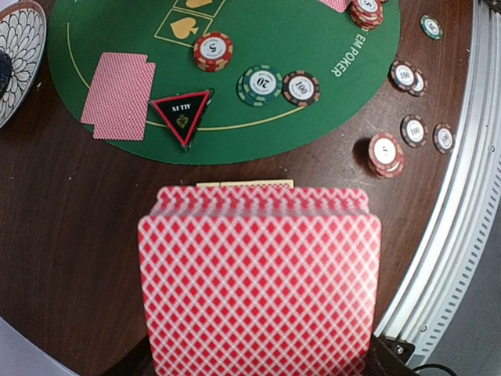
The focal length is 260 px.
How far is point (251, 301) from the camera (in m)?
0.06
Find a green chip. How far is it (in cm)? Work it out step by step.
Location: (263, 81)
Opposite edges: (243, 83), (282, 83)
Span in pixels = 282 − 243 = 39 px
Real span ≈ 3.9 cm
Distance = focal length × real span / span in pixels = 260 × 3.9 / 39 = 26.0 cm
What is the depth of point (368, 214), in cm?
6.5
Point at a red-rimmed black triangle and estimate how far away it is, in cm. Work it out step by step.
Location: (182, 111)
Opposite edges: (167, 126), (213, 92)
Span in pixels = √((213 − 167)² + (126 − 92)²) = 57 px
Real span ≈ 5.6 cm
Distance = focal length × real span / span in pixels = 260 × 5.6 / 57 = 25.5 cm
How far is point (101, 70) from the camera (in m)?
0.24
